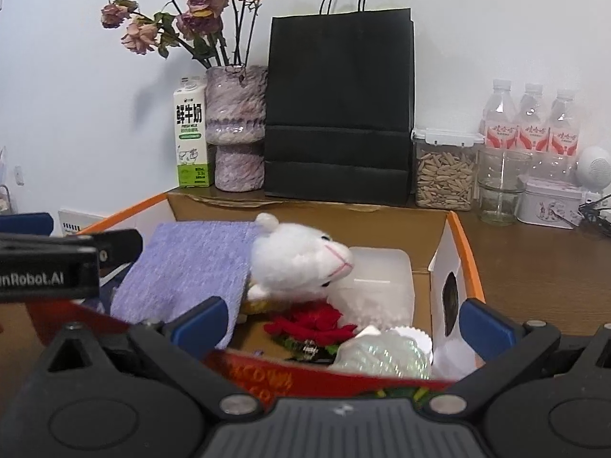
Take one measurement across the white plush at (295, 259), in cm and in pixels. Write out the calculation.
Physical span ≈ 6.2 cm
Edges: (250, 257), (353, 263)
Apparent span = √((353 − 250)² + (263 − 257)²) = 103 px
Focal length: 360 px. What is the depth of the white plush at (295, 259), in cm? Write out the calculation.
Depth = focal length × physical span ÷ apparent span = 360 × 6.2 ÷ 103 = 21.7 cm
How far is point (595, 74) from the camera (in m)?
0.52
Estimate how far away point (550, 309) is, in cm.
29.5
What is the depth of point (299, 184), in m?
0.62
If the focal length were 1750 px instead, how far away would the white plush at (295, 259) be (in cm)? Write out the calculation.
Depth = focal length × physical span ÷ apparent span = 1750 × 6.2 ÷ 103 = 105.3 cm
